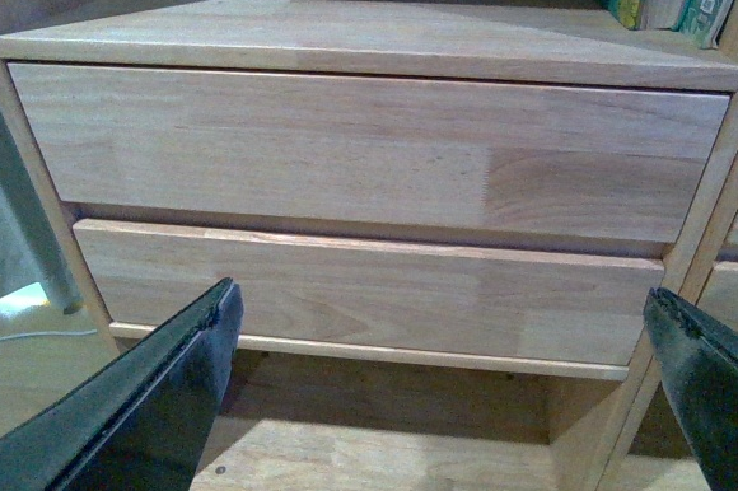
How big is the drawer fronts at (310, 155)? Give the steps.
Actual size ≈ 54.3 cm
Edges: (40, 143), (699, 174)
Size in pixels = √((699 − 40)² + (174 − 143)²) = 660 px
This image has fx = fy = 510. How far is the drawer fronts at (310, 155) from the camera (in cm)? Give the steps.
Depth = focal length × actual size ÷ size in pixels = 510 × 54.3 ÷ 660 = 42.0 cm
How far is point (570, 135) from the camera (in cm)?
38.0
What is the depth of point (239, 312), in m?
0.103
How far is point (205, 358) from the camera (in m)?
0.085
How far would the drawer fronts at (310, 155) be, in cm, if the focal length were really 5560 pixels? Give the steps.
Depth = focal length × actual size ÷ size in pixels = 5560 × 54.3 ÷ 660 = 457.4 cm
